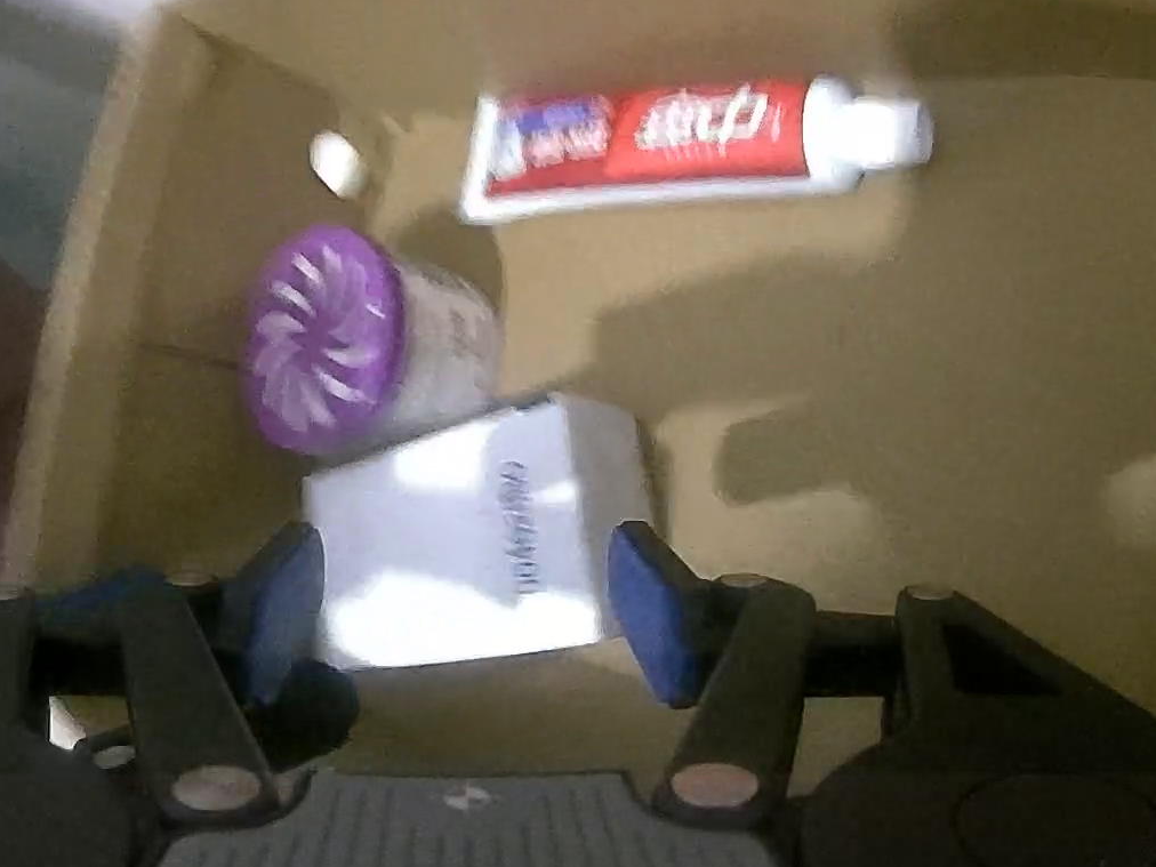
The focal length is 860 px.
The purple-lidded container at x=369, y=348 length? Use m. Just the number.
0.08

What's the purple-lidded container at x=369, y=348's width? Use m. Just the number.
0.06

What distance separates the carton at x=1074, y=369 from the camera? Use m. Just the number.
0.17

